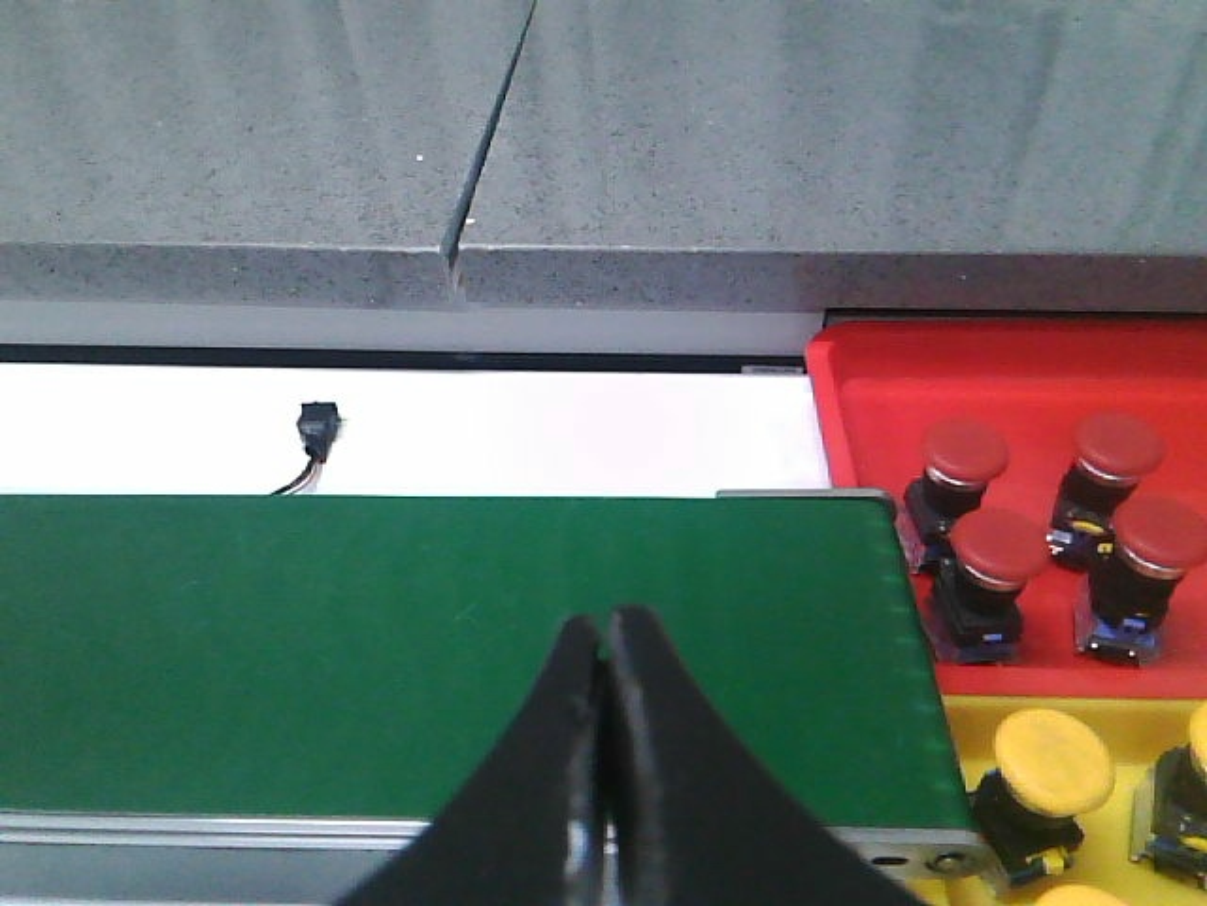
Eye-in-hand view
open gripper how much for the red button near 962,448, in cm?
3.6
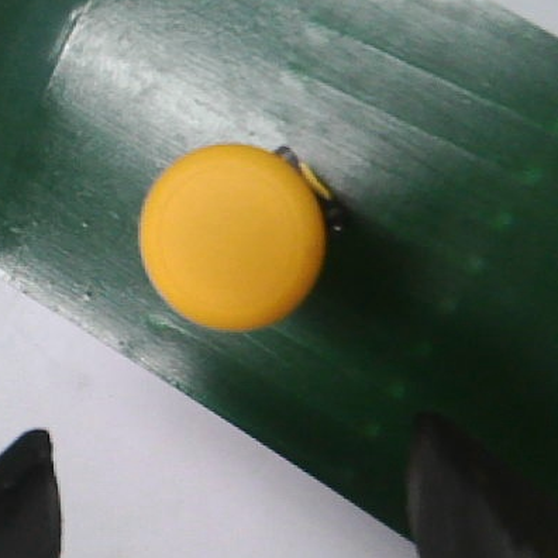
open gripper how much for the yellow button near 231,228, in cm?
3.8
